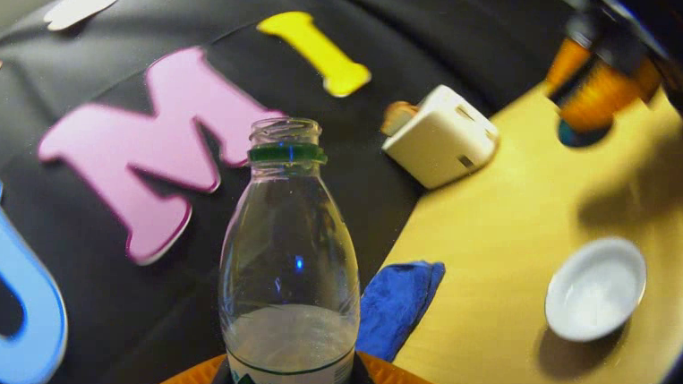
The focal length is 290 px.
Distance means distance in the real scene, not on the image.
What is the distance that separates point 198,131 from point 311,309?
15.20 inches

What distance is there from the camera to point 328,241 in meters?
0.097

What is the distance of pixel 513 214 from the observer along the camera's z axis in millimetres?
343

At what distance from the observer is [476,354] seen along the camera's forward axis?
0.199m

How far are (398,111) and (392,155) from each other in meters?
0.105

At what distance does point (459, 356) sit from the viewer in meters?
0.213

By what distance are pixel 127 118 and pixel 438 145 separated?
0.526 metres

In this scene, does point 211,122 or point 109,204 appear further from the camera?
point 211,122

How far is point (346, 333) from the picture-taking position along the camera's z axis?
0.096 meters

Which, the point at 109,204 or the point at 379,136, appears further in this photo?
the point at 379,136

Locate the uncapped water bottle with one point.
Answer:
[289,289]

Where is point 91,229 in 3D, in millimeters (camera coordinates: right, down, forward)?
(-312, 46, 258)

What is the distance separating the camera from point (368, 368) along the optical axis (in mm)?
105

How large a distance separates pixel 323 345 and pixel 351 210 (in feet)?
1.330

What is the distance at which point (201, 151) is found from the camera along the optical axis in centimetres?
37.3

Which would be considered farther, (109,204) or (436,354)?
(109,204)

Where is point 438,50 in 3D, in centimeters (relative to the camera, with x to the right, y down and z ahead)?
(31.3, -48.4, 73.7)

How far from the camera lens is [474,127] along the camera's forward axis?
0.470 metres
